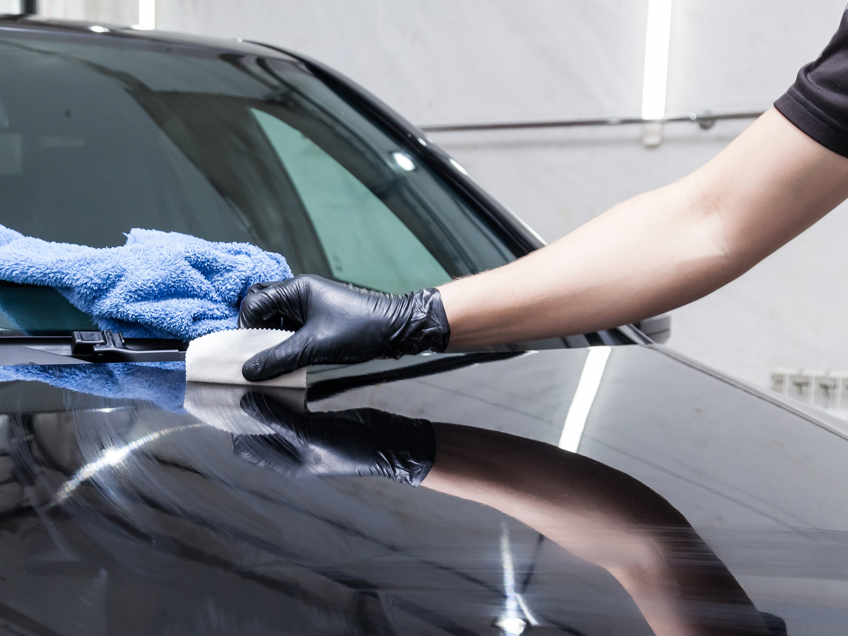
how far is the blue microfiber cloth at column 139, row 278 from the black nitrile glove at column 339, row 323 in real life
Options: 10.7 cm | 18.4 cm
18.4 cm
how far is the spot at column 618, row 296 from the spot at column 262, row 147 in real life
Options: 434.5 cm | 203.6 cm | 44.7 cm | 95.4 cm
44.7 cm
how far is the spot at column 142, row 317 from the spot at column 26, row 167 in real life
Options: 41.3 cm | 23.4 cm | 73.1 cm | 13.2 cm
23.4 cm
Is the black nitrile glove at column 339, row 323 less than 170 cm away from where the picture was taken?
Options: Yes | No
Yes
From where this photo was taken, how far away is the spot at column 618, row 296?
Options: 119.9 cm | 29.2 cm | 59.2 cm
119.9 cm
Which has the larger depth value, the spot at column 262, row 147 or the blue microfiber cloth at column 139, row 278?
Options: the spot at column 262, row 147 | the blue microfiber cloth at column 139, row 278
the spot at column 262, row 147
